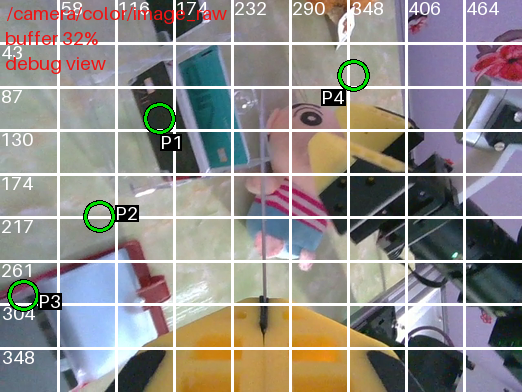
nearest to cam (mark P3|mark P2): Mark P3
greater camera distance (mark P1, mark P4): Mark P4
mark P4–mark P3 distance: 0.475 m
